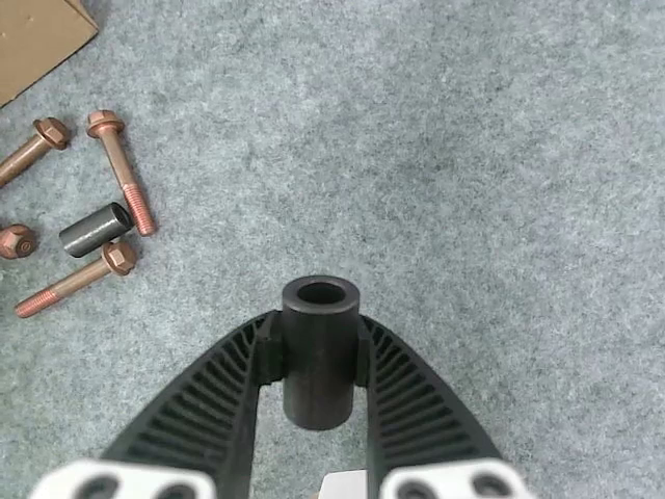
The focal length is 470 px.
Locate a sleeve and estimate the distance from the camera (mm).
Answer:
(319, 358), 121 mm

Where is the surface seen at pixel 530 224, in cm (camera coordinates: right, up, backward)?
(10.0, 1.4, -25.1)

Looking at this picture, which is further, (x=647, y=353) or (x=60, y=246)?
(x=60, y=246)

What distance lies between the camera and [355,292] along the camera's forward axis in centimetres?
12.7

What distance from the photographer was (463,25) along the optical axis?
26.5 centimetres

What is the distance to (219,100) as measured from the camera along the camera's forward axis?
0.273 meters

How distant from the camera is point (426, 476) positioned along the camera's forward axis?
0.242 ft

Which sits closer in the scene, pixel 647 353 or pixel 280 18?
pixel 647 353

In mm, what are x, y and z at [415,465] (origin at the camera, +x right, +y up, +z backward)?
(13, -37, -81)

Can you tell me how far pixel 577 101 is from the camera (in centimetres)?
25.6

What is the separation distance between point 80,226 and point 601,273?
0.278 metres

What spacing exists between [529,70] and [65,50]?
0.878ft

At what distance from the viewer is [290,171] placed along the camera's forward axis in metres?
0.265

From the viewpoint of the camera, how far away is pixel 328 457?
0.246 meters

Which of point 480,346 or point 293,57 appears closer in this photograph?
point 480,346

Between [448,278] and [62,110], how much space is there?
246 mm

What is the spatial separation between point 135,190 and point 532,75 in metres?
0.229

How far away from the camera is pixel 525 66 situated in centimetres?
26.0
